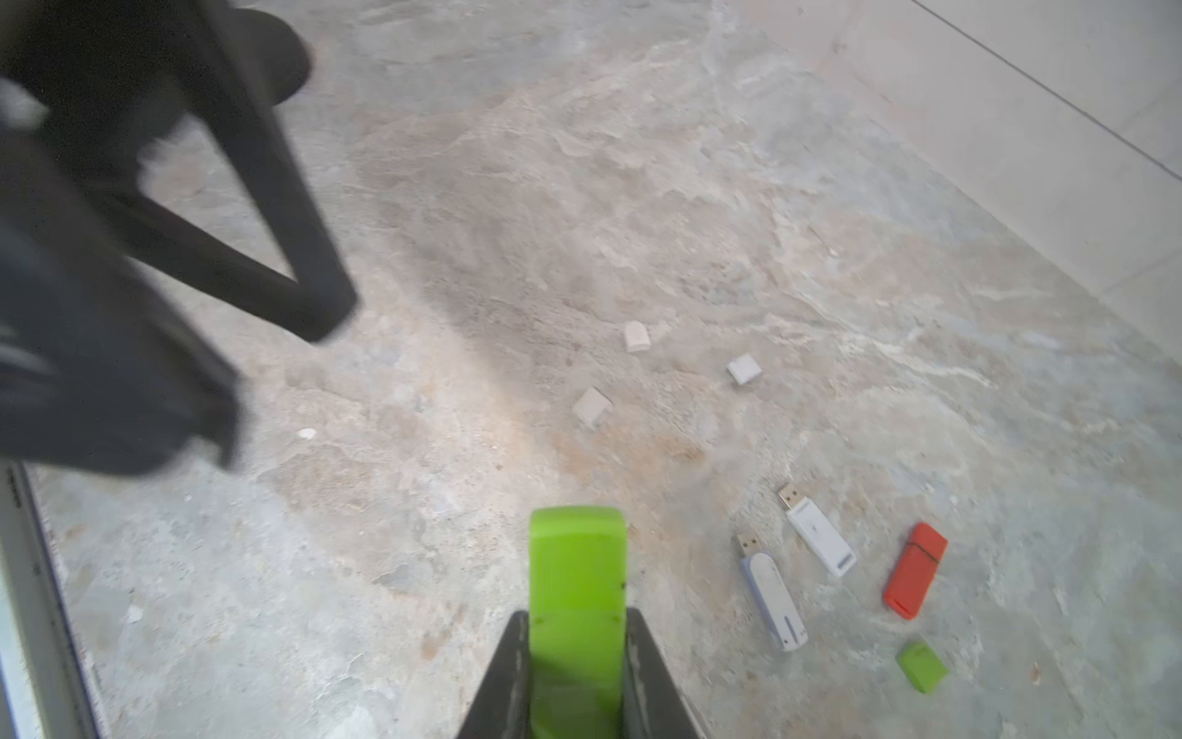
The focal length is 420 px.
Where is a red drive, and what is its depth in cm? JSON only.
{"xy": [905, 593], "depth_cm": 24.2}
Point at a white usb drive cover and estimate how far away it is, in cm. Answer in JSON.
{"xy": [765, 581], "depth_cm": 23.6}
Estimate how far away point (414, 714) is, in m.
0.20
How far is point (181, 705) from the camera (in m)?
0.20
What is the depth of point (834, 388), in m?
0.30
